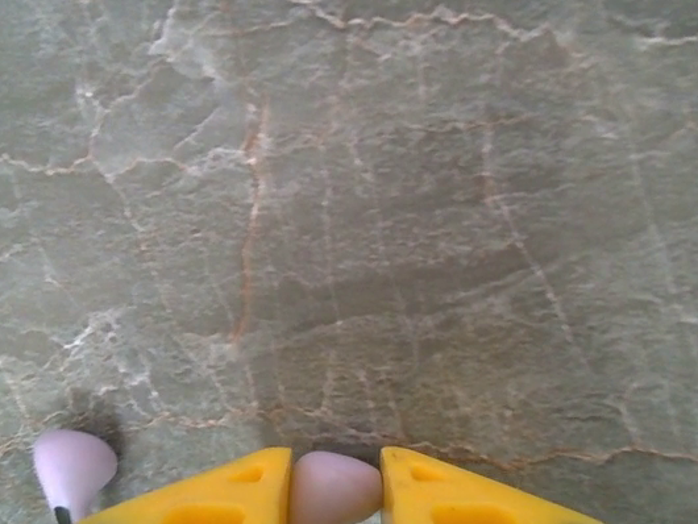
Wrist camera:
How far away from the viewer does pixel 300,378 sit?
93 millimetres

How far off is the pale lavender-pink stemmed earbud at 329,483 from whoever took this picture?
85 millimetres

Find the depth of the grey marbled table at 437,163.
82 millimetres

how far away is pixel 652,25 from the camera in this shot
73 millimetres

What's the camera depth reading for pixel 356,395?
92 millimetres

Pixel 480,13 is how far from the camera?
77 millimetres

